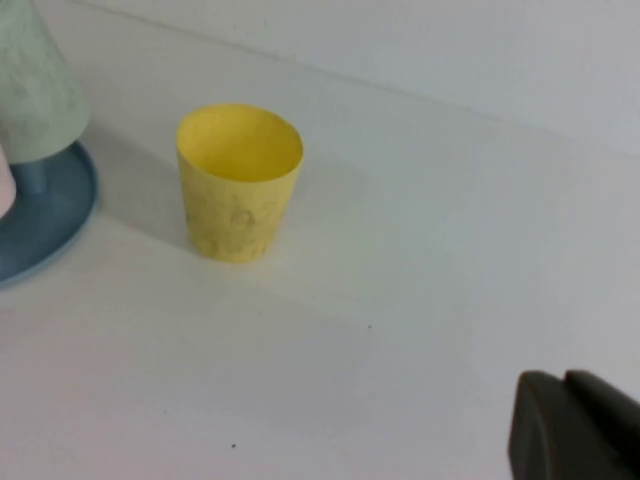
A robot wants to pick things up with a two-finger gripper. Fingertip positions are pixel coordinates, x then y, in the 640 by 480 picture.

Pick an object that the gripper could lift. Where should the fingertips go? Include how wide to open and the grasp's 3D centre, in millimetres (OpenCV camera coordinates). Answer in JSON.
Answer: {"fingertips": [[163, 168], [309, 186]], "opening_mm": 90, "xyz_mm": [-50, -47, 378]}

